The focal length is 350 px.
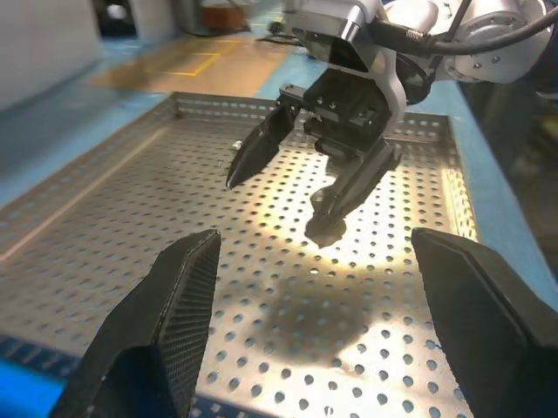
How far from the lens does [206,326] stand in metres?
0.088

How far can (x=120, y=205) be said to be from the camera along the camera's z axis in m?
0.354

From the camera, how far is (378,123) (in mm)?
207

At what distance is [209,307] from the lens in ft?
0.298

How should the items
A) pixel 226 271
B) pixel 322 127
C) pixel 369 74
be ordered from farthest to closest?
pixel 226 271 → pixel 322 127 → pixel 369 74

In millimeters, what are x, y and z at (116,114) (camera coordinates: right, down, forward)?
(-262, -155, 539)

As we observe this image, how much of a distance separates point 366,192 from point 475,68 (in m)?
0.130

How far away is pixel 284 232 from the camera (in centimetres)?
31.6

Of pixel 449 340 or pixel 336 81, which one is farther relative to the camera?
pixel 336 81

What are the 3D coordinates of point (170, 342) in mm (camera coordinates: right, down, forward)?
(-21, 25, 65)

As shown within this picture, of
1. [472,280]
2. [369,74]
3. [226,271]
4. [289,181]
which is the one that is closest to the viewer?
[472,280]

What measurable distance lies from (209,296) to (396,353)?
0.171 metres

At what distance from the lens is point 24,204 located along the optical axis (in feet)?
1.032

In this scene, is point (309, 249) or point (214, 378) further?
point (309, 249)

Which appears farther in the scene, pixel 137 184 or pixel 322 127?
pixel 137 184

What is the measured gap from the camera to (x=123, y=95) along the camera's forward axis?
0.604 meters

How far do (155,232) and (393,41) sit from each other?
9.97 inches

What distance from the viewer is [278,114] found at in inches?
9.14

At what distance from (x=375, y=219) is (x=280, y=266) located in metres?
0.108

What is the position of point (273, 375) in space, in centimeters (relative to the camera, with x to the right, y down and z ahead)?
(-0.5, 10.1, 21.0)

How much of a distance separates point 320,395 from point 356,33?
198mm

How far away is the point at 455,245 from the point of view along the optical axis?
83mm

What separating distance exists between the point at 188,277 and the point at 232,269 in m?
0.210
